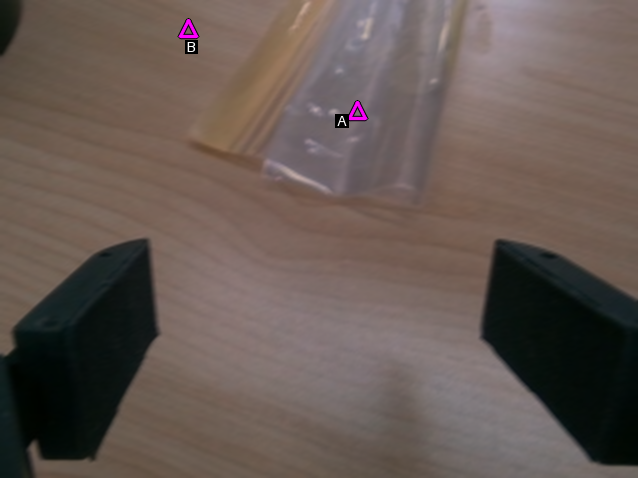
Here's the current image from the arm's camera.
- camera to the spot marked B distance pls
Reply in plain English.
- The spot marked B sits 21.1 centimeters from the camera.
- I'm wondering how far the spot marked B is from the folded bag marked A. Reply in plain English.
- The real-world distance between the folded bag marked A and the spot marked B is approximately 10.2 centimeters.
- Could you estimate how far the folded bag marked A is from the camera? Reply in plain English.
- In camera coordinates, the folded bag marked A has a depth of 18.0 centimeters.
